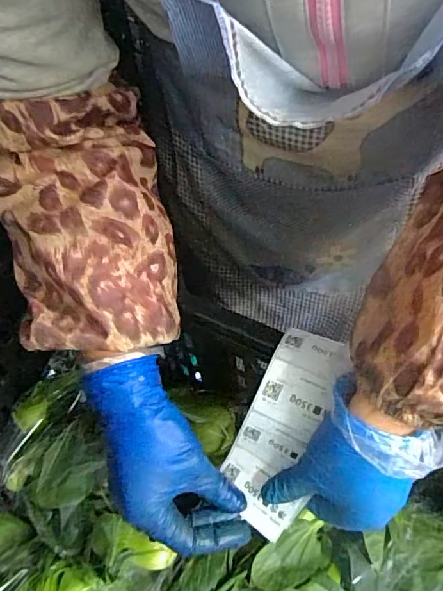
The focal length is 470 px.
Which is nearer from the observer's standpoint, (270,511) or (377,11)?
(377,11)

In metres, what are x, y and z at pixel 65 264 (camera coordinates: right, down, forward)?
(-0.099, -0.020, 0.299)

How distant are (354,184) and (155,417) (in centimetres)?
22.5

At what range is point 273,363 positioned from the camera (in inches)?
12.83

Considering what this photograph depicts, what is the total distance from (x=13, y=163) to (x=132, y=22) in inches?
5.37

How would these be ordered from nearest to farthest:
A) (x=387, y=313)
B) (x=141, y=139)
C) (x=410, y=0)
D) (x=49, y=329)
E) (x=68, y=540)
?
(x=410, y=0) → (x=387, y=313) → (x=49, y=329) → (x=141, y=139) → (x=68, y=540)

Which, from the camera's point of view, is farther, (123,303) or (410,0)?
(123,303)

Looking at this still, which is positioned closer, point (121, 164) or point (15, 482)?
point (121, 164)

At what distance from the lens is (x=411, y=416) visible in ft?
0.823

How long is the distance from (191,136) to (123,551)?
0.341 meters

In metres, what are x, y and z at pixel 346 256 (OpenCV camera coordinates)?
(0.116, -0.036, 0.438)

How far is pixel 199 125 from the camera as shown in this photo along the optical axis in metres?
0.381

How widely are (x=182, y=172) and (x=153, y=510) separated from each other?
0.293 meters

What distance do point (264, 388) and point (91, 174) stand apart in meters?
0.184

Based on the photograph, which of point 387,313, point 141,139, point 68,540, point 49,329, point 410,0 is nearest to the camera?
point 410,0

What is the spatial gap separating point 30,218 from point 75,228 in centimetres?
3.3

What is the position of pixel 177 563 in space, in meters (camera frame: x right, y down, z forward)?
(-0.035, 0.214, 0.379)

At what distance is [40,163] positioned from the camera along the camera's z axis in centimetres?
30.3

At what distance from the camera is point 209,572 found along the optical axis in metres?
0.356

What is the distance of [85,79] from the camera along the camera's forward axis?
31.2cm

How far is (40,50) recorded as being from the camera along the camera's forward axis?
0.884 ft

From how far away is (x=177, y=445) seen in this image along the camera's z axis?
31.6 cm

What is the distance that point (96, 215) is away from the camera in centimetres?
30.1
